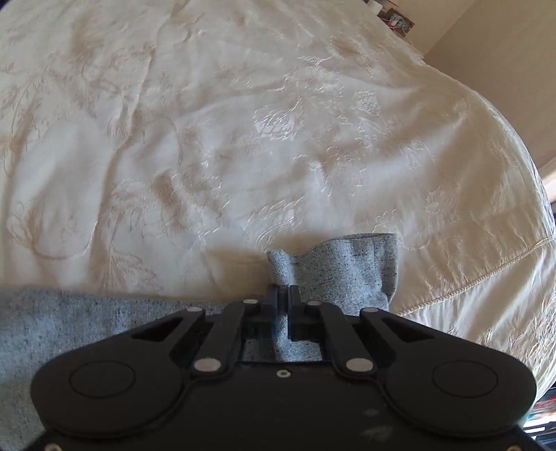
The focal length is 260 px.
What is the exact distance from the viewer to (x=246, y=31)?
343 mm

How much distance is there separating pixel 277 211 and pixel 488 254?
0.266 metres

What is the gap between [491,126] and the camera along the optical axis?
0.344 m

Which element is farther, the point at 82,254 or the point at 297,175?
the point at 297,175

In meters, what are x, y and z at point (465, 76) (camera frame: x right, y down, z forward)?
(1.246, -1.062, 1.251)

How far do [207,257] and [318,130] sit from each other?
19.9 cm

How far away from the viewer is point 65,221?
135 mm

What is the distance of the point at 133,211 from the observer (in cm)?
16.4

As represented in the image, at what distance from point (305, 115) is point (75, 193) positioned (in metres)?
0.258

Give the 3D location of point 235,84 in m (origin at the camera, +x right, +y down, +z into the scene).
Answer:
(-0.061, -0.170, 0.269)

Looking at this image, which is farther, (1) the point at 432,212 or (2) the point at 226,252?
(1) the point at 432,212

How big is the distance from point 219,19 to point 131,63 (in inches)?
8.50

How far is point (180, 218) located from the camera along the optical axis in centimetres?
18.0

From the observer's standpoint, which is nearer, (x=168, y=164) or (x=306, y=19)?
(x=168, y=164)

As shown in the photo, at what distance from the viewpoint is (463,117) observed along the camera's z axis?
1.190 ft

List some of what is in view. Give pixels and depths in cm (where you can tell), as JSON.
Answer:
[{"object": "grey cloth", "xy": [70, 329]}, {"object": "pants", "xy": [347, 266]}, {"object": "beige wall", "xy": [503, 69]}, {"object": "cream embroidered bedspread", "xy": [243, 138], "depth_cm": 23.8}]

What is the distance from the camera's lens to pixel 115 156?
0.567ft

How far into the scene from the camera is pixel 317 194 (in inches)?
9.69
